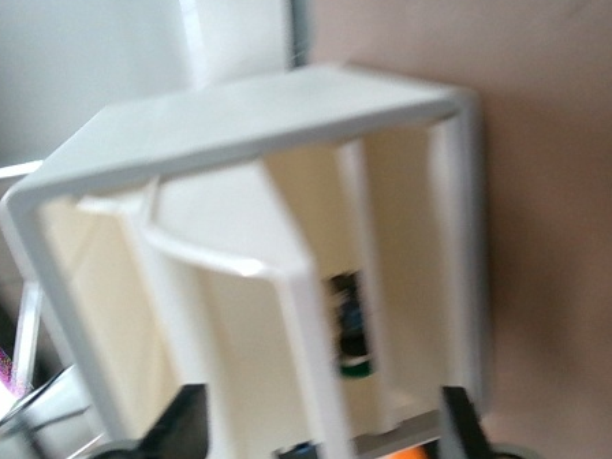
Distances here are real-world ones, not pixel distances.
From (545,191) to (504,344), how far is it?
143 millimetres

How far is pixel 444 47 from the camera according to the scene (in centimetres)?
38.2

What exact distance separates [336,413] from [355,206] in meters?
0.147

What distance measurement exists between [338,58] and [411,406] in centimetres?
43.4

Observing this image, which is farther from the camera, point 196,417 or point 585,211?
point 585,211

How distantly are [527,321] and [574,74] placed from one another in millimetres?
170

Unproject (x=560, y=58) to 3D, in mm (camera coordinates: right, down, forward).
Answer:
(131, -88, 260)

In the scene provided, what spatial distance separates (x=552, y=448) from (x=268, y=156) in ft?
0.908

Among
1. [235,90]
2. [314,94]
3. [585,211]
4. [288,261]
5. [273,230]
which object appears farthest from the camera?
[235,90]

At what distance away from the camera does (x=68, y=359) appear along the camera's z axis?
358 mm

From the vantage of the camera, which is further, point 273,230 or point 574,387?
point 574,387

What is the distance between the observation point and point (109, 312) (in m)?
0.380

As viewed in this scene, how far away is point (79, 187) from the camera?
1.012ft

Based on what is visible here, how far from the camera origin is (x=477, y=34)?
1.094 ft

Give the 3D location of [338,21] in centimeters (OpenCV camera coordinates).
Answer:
(4.0, -25.2, 63.7)

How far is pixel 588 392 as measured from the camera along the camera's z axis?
294mm

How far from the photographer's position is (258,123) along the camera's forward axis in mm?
357

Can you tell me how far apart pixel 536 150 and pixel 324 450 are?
0.662 feet

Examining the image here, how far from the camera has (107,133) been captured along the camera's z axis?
1.412ft

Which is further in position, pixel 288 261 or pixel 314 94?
pixel 314 94

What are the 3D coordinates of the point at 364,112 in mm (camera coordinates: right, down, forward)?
(37, -74, 331)

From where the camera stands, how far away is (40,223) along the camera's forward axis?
320mm

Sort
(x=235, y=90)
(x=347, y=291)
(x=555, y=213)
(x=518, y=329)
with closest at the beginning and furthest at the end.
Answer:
1. (x=555, y=213)
2. (x=518, y=329)
3. (x=347, y=291)
4. (x=235, y=90)
